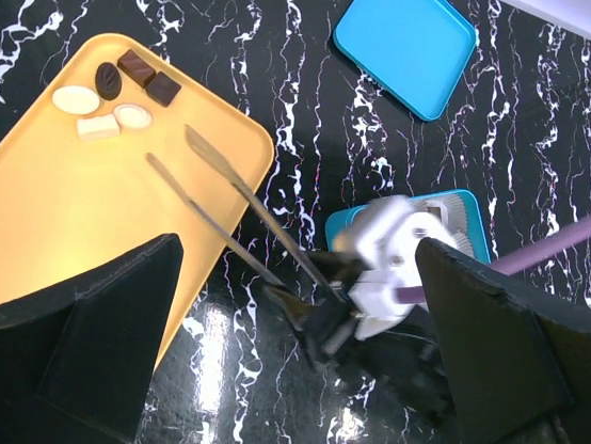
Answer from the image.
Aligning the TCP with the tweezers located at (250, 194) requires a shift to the left.
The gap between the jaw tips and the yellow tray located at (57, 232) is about 0.323 m.
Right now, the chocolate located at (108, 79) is 0.343 m from the gripper tips.
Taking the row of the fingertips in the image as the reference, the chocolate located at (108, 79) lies above it.
